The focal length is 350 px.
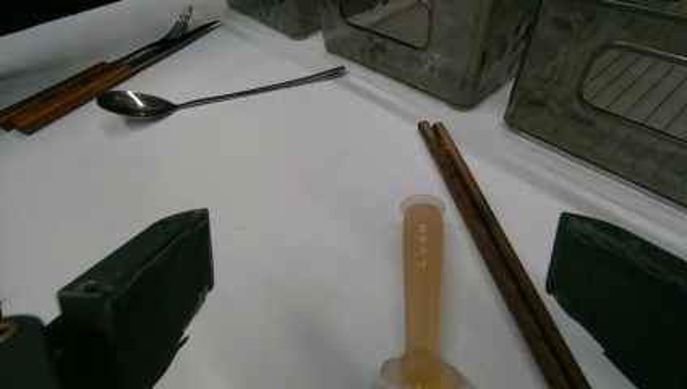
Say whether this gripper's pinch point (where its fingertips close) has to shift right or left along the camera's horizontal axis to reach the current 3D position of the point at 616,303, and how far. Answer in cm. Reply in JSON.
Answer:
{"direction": "right", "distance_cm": 4.4}

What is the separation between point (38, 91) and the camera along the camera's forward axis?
0.318m

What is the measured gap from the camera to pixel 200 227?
80 mm

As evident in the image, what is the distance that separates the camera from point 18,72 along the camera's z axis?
0.349 m

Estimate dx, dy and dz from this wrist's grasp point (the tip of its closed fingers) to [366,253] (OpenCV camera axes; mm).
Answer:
(2, 21, 53)

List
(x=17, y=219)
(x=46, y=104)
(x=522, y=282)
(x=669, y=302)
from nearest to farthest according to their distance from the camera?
(x=669, y=302), (x=522, y=282), (x=17, y=219), (x=46, y=104)

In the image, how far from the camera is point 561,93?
174mm

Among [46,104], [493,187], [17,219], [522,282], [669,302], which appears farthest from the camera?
[46,104]

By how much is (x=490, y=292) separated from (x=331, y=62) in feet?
0.722

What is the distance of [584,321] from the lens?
76 mm

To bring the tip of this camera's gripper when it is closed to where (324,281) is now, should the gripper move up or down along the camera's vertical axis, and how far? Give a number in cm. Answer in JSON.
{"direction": "down", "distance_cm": 3.2}

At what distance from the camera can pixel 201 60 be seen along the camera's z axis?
1.061 ft

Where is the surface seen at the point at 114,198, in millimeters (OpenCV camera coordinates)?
(-138, 2, 210)

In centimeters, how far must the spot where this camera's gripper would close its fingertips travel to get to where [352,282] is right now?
5.4

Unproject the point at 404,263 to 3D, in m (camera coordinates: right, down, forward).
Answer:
(0.026, 0.029, 0.148)

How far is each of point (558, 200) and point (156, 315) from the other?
0.587 ft

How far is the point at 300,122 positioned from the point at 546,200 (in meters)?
0.155

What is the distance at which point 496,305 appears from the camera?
143 mm

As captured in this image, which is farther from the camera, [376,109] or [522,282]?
[376,109]

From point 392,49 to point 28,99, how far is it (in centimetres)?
28.9

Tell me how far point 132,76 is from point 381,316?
12.18 inches

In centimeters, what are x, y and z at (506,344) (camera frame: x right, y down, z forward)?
(6.2, 5.7, 13.2)

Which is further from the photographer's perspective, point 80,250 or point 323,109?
point 323,109

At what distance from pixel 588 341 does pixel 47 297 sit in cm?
23.6

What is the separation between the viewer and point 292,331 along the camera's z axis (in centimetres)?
14.4

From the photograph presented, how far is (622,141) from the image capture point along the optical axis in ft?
0.539
